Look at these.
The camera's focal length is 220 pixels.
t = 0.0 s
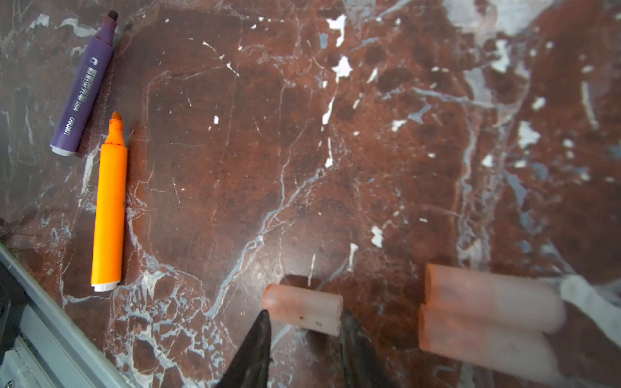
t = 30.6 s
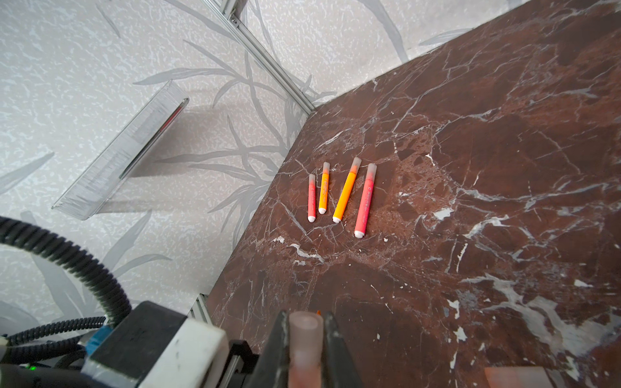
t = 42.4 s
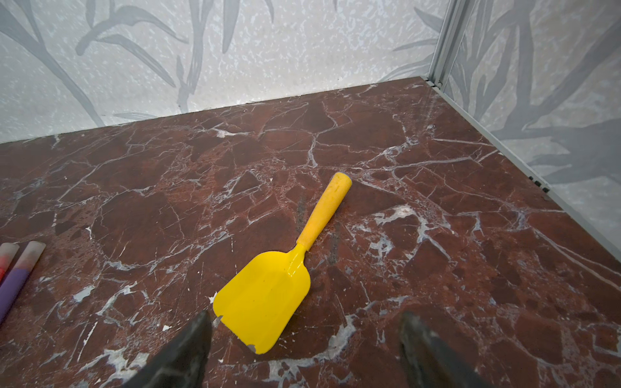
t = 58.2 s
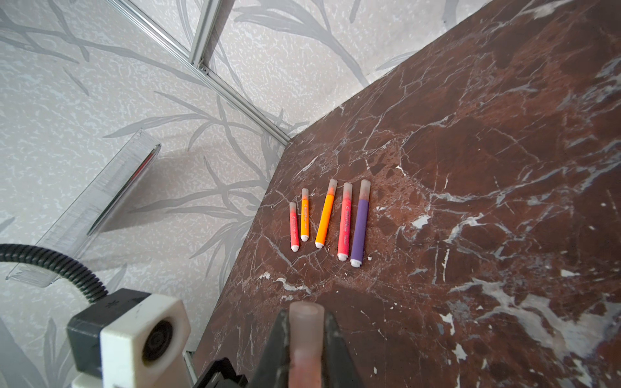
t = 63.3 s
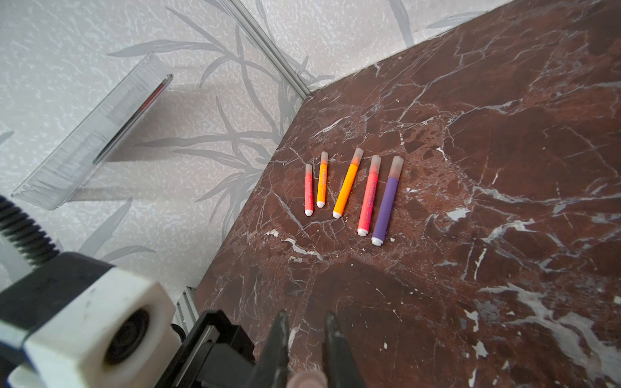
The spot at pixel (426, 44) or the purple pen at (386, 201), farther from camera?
spot at pixel (426, 44)
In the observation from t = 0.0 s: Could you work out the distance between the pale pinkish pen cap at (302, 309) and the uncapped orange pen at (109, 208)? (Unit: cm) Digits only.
15.6
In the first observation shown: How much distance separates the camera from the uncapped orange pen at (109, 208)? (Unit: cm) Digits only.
15.7
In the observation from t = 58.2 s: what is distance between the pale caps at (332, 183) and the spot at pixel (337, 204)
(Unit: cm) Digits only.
4.5
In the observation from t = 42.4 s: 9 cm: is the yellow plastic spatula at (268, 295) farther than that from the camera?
Yes.
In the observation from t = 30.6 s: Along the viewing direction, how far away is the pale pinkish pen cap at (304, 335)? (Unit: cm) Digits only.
7.6
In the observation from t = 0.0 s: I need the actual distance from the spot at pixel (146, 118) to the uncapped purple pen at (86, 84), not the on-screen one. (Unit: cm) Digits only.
7.3
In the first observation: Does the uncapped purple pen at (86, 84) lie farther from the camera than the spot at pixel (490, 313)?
Yes.
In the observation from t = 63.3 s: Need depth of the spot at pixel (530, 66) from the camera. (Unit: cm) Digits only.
27.8
